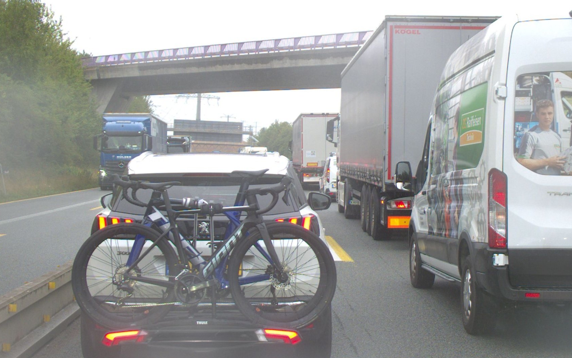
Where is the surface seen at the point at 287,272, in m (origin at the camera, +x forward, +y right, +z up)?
(7.17, 0.01, -0.58)

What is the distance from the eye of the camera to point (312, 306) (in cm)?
712

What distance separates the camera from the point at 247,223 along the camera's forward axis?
23.8ft

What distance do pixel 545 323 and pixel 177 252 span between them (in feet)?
10.3

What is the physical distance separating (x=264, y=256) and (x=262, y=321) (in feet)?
1.34

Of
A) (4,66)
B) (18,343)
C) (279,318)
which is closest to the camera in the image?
(279,318)

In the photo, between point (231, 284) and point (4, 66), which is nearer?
point (231, 284)

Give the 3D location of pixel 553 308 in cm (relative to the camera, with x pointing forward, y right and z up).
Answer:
(888, 206, -98)

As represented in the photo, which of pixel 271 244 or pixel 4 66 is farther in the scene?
pixel 4 66

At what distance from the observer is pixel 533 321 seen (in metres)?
8.99

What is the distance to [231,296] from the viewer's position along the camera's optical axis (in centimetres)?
720

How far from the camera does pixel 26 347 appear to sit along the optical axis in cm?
836

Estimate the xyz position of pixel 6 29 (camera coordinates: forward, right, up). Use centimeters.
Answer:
(6623, -1598, 850)

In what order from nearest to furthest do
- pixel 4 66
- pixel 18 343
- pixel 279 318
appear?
pixel 279 318 → pixel 18 343 → pixel 4 66

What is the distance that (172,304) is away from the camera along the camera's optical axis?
721 cm

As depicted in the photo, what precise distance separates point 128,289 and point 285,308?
1.01 metres

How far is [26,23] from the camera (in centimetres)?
6547

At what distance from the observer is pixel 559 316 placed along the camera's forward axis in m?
9.36

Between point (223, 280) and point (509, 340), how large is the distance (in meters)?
2.87

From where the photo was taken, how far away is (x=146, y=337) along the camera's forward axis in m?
7.07

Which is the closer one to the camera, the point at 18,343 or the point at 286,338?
the point at 286,338

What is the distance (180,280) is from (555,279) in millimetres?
3076

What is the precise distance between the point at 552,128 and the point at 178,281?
3364mm
